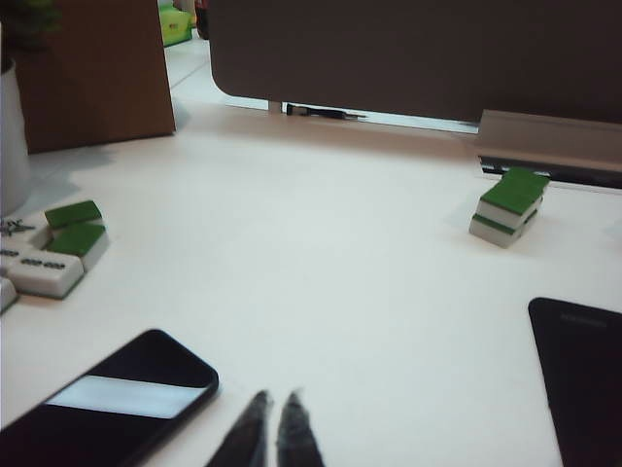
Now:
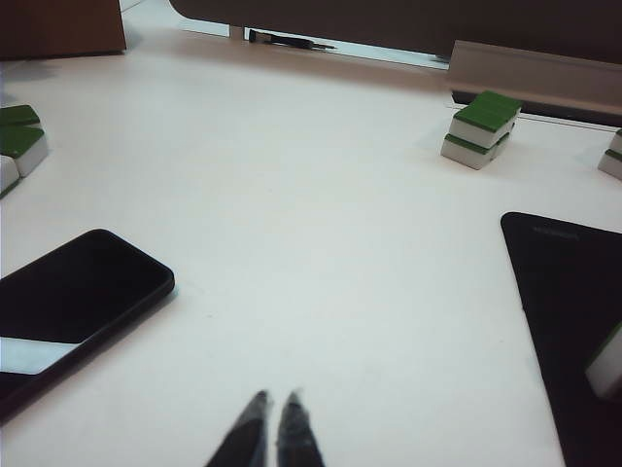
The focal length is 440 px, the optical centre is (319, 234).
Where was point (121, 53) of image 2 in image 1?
[171, 134]
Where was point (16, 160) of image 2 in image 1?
[81, 258]
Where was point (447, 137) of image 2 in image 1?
[475, 217]
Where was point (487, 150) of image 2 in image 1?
[514, 230]
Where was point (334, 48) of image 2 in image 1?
[366, 117]
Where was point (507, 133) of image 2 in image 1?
[535, 210]
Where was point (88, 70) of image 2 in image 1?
[143, 154]
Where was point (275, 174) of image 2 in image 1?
[310, 260]
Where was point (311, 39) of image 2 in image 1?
[344, 110]
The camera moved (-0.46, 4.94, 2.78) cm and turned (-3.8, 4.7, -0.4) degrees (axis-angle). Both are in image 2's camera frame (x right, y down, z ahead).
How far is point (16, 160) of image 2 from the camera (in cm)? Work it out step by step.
Match in image 1: (81, 258)
Lens distortion: small
With the camera's turn undone = (81, 258) rotated by (3.8, -4.7, 0.4) degrees = (32, 227)
Shift in y = 227 - 160 = 67 px
Pixels from centre = 227 - 234 = -7 px
Depth = (focal length * move down - pixels from centre * move ahead) / shift = (440 * 4.94 - (-7) * 2.78) / 67 = (2173.6 - (-19.46)) / 67 = 2193.06 / 67 = 32.7 cm
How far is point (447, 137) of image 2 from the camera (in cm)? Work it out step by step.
Match in image 1: (475, 217)
Lens distortion: small
With the camera's turn undone = (475, 217) rotated by (3.8, -4.7, 0.4) degrees = (436, 189)
Shift in y = 189 - 137 = 52 px
Pixels from centre = 189 - 234 = -45 px
Depth = (focal length * move down - pixels from centre * move ahead) / shift = (440 * 4.94 - (-45) * 2.78) / 52 = (2173.6 - (-125.1)) / 52 = 2298.7 / 52 = 44.2 cm
